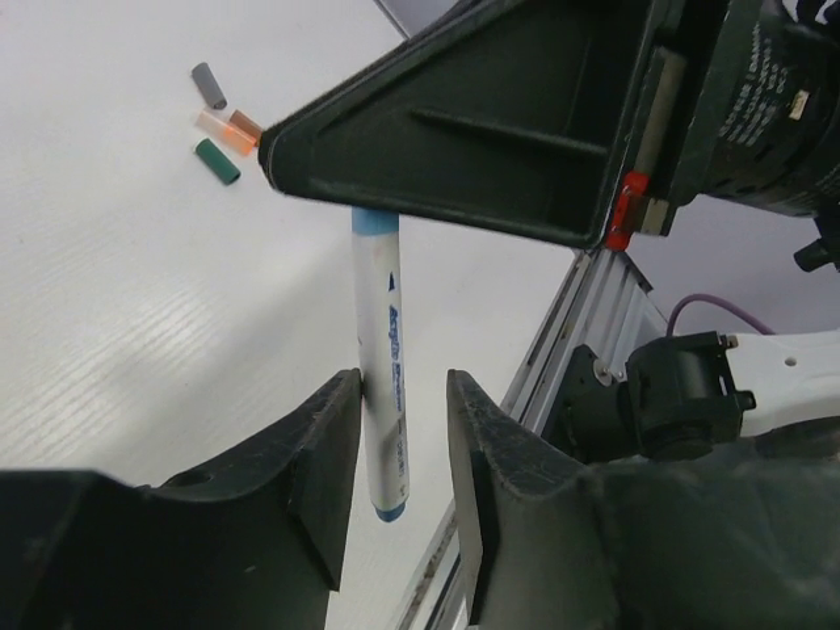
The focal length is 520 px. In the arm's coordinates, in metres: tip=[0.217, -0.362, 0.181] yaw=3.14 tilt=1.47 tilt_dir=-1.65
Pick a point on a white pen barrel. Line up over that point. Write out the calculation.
White pen barrel: at (377, 288)
Spot straight below the gripper: (403, 378)
Gap right in the image ≈ -0.021 m
Gap up in the image ≈ 0.013 m
Image right, in the arm's axes = (cos(yaw), sin(yaw)) = (cos(3.14), sin(3.14)) = (-1.000, 0.002)
Image up, in the arm's axes = (-sin(yaw), cos(yaw)) = (-0.002, -1.000)
Move = gap right × image right + gap up × image up = -0.021 × (-1.000, 0.002) + 0.013 × (-0.002, -1.000) = (0.021, -0.013) m
Goal = tip + move = (0.217, -0.362) + (0.021, -0.013) = (0.238, -0.375) m
Distance to move = √(0.021² + (-0.013)²) = 0.025 m
Lined up already (within 0.02 m)? 0.025 ≥ 0.02, so no
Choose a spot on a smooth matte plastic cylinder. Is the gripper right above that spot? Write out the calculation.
Smooth matte plastic cylinder: at (208, 151)
Spot straight below the gripper: (403, 378)
Gap right in the image ≈ -0.054 m
Gap up in the image ≈ 0.208 m
Image right, in the arm's axes = (cos(yaw), sin(yaw)) = (cos(3.14), sin(3.14)) = (-1.000, 0.002)
Image up, in the arm's axes = (-sin(yaw), cos(yaw)) = (-0.002, -1.000)
Move = gap right × image right + gap up × image up = -0.054 × (-1.000, 0.002) + 0.208 × (-0.002, -1.000) = (0.054, -0.208) m
Goal = tip + move = (0.217, -0.362) + (0.054, -0.208) = (0.271, -0.570) m
Distance to move = √(0.054² + (-0.208)²) = 0.215 m
Lined up (within 0.02 m)? 0.215 ≥ 0.02, so no
